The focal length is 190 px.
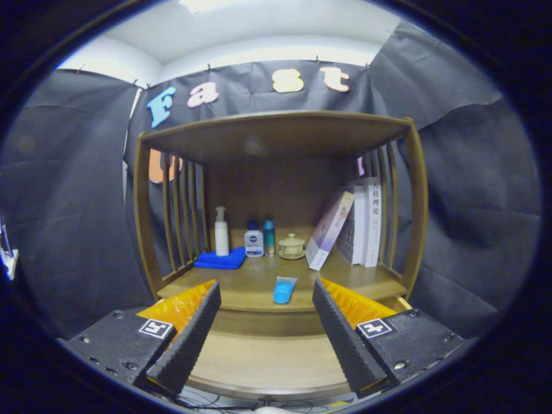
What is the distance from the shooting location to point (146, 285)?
95.7cm

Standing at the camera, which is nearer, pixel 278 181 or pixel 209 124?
pixel 209 124

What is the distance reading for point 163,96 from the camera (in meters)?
0.91

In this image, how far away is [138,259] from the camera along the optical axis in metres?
0.93

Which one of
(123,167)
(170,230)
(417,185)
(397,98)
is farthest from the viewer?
(123,167)

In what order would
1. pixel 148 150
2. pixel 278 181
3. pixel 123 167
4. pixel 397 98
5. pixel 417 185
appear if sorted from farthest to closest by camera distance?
pixel 123 167
pixel 397 98
pixel 278 181
pixel 148 150
pixel 417 185

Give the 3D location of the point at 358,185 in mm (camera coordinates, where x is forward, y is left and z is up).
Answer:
(472, -228, 69)

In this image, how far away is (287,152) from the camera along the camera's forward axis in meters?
0.53

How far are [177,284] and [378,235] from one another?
52.6cm

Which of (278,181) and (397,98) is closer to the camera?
(278,181)

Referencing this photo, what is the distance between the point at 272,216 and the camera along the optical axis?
63.5cm

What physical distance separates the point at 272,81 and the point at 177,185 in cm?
101.3

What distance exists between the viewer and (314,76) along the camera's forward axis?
92.2 centimetres

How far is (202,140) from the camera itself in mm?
363

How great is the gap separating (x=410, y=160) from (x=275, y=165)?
441 mm

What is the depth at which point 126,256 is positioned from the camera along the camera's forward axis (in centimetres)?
85.9

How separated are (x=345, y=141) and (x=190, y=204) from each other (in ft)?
1.63

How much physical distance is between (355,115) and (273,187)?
0.41m

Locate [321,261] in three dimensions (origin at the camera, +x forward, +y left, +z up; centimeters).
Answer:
(45.8, -12.1, -16.5)

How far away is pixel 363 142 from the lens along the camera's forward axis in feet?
1.33

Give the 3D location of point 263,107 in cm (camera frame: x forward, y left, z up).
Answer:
(92.7, 6.6, 66.2)

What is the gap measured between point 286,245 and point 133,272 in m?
1.12

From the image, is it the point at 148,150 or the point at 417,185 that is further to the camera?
the point at 148,150
